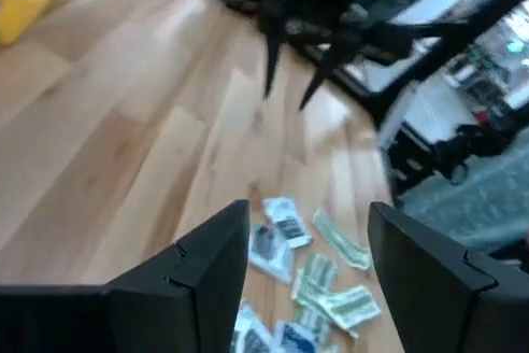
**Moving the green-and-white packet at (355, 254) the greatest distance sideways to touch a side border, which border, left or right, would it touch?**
Left.

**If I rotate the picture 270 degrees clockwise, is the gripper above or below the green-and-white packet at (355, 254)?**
Below.

